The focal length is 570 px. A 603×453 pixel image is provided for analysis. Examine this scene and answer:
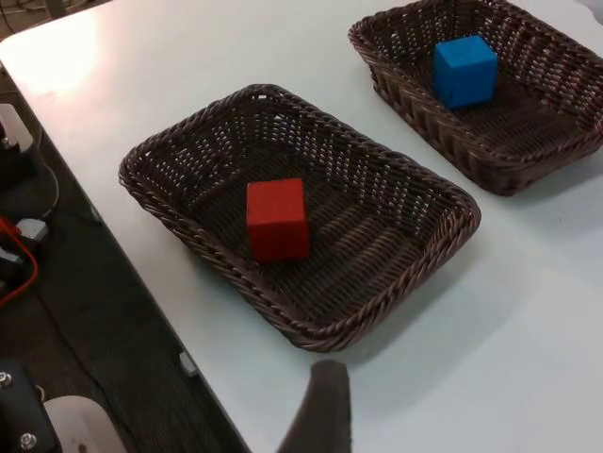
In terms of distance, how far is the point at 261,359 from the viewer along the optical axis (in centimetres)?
44.9

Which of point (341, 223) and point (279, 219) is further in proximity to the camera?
point (341, 223)

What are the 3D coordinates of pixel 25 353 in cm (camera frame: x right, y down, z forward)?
(-64.7, 26.1, 136.6)

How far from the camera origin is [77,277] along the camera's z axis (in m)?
1.51

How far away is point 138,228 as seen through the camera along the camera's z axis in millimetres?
556

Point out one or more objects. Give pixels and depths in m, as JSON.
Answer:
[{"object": "blue cube", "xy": [464, 71], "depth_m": 0.592}, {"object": "red cube", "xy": [278, 220], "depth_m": 0.465}]

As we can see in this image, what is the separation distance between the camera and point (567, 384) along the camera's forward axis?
16.54 inches

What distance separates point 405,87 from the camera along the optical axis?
575 mm

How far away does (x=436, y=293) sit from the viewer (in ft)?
1.58

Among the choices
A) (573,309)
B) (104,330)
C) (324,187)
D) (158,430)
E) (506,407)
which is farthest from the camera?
(104,330)

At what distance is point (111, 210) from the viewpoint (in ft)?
1.89

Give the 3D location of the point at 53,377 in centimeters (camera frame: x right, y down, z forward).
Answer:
(-56.0, 30.6, 131.5)

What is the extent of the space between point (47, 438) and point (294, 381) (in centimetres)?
17.3

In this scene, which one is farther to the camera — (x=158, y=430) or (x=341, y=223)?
(x=158, y=430)

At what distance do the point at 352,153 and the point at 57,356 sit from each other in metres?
1.08

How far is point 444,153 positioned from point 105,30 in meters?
0.53

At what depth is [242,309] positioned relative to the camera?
1.583ft

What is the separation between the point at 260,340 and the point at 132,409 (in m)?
0.90
